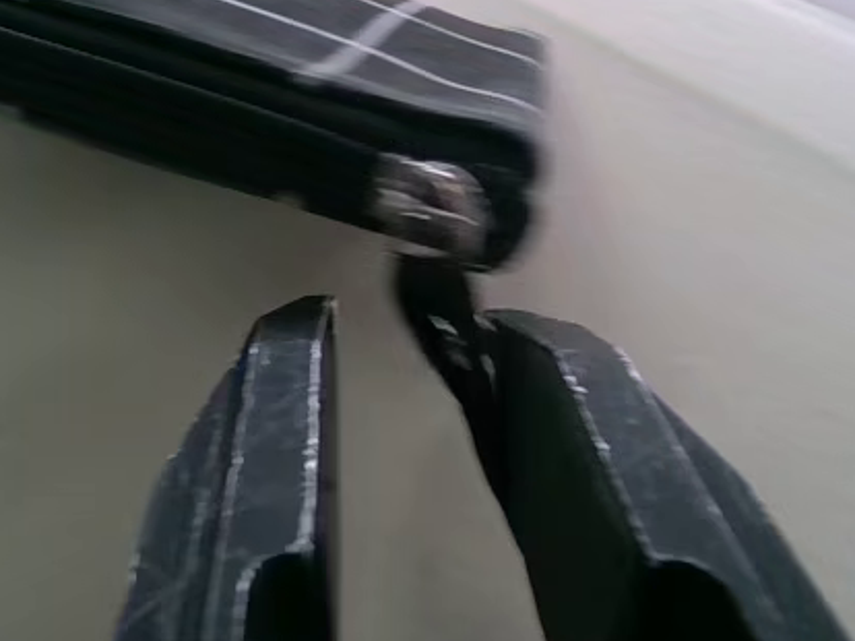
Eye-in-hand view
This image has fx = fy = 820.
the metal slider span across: 1.3 cm
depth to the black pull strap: 9.5 cm
